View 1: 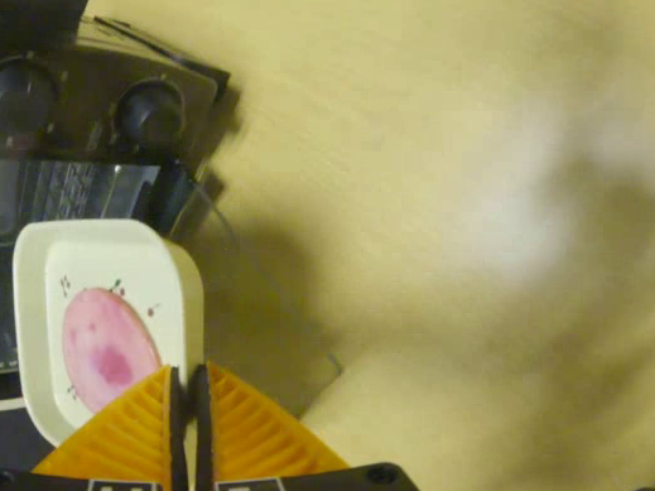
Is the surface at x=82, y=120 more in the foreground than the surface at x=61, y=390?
Yes.
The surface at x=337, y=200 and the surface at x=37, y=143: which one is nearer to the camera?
The surface at x=37, y=143.
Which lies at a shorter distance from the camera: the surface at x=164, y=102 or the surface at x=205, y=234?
The surface at x=164, y=102.
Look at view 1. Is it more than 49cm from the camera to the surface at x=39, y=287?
No.
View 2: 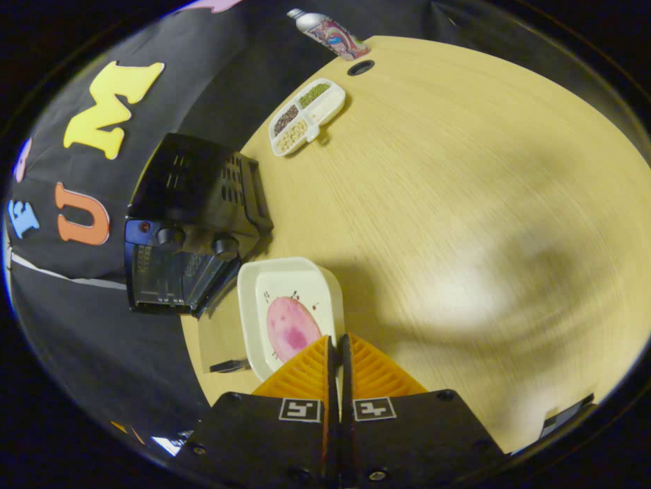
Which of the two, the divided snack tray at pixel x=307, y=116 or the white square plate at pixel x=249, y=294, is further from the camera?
The divided snack tray.
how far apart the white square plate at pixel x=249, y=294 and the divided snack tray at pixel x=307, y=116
29.5cm.
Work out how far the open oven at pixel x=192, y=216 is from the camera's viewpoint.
22.6cm.
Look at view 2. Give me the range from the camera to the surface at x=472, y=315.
12.6cm.
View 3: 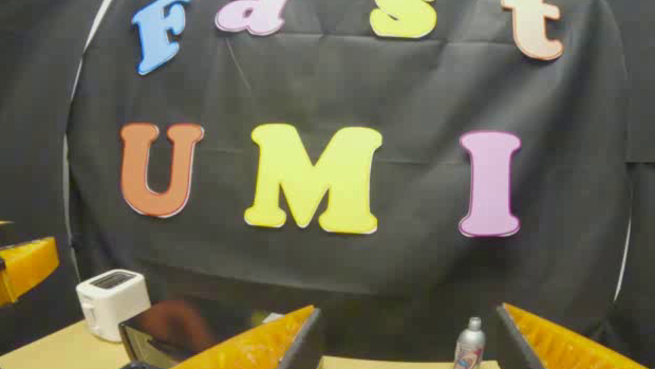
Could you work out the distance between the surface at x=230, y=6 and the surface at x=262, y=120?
45.3cm.
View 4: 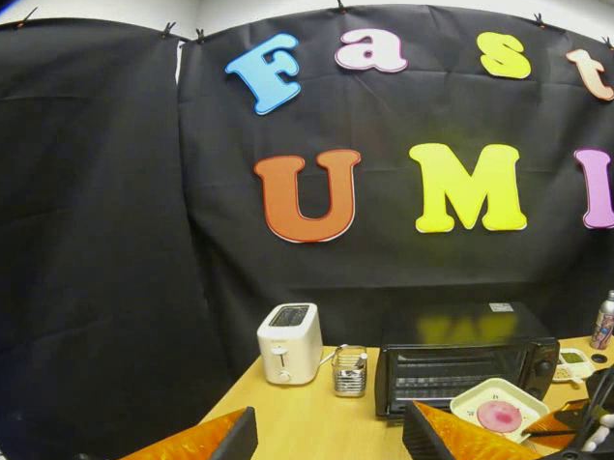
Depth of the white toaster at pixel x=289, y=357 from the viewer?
60.1cm.
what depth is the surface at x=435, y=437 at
8.5cm.
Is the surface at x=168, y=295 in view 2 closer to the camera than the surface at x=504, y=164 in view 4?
Yes.
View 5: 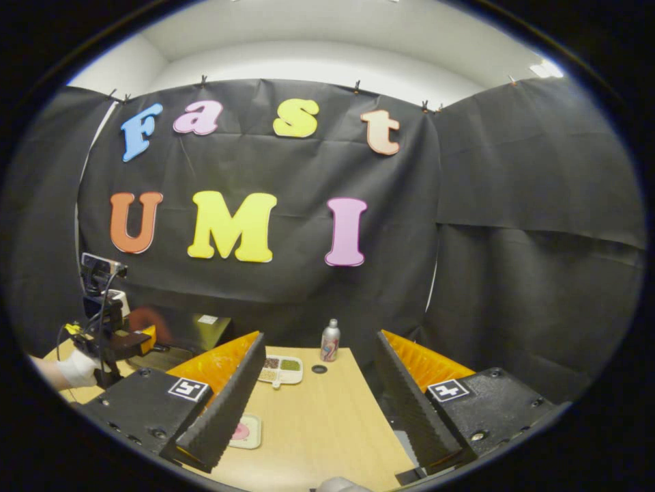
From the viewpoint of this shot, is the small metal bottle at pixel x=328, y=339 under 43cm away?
No.
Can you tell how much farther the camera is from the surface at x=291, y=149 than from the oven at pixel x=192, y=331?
34.1cm.
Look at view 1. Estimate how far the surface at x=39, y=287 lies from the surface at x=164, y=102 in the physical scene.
14.9cm.
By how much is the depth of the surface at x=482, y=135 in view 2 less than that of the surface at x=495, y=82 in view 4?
60.0cm.
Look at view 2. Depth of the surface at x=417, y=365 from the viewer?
14.5cm.
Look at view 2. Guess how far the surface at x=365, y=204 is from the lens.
21.1cm.
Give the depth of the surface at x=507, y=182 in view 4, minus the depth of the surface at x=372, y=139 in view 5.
-12.4cm.
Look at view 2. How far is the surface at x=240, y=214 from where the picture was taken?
28.3cm.
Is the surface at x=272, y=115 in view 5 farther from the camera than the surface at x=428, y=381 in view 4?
Yes.
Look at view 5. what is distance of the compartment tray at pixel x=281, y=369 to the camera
60.5cm.
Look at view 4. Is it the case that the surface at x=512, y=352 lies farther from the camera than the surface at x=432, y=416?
Yes.
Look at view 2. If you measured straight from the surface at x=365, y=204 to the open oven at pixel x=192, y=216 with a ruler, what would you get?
19.3cm.
